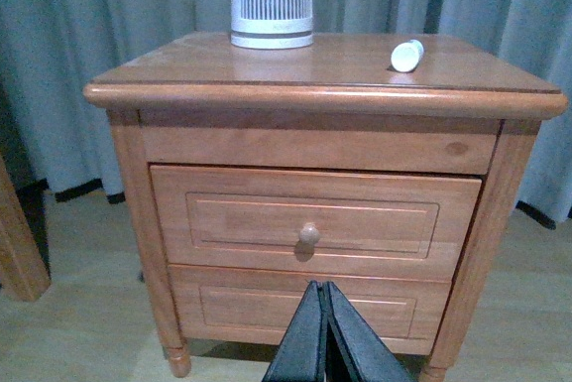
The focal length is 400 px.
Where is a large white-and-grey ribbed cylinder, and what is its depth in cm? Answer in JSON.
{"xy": [272, 5], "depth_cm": 56.1}
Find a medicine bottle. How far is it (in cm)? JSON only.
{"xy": [405, 54], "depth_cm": 43.8}
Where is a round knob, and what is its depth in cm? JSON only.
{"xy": [308, 233], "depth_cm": 48.5}
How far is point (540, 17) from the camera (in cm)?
86.1
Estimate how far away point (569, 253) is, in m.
0.992
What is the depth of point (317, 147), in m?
0.432
